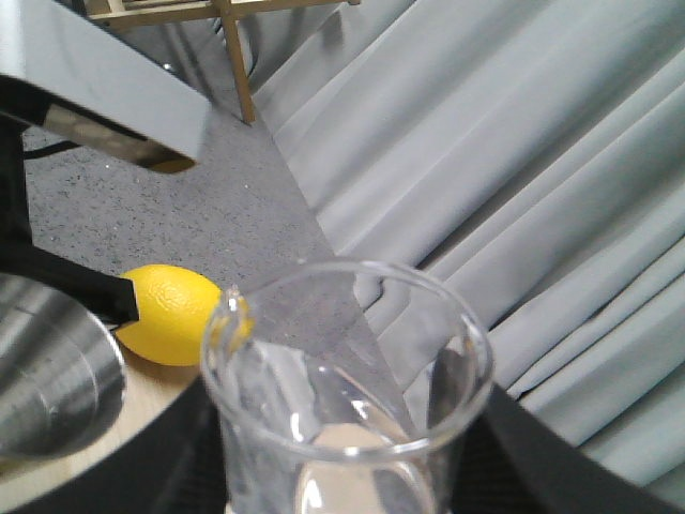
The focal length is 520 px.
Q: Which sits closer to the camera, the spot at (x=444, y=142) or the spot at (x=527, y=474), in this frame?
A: spot at (x=527, y=474)
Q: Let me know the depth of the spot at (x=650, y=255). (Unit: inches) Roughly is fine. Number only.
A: 20
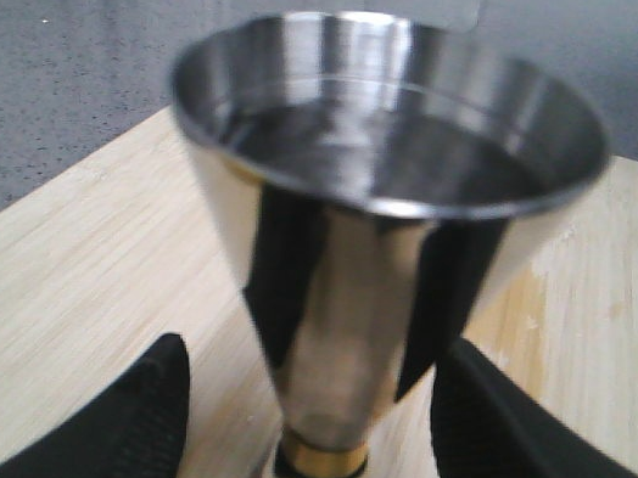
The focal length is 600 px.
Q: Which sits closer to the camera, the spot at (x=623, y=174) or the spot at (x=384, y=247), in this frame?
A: spot at (x=384, y=247)
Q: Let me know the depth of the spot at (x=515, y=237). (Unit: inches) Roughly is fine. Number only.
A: 3
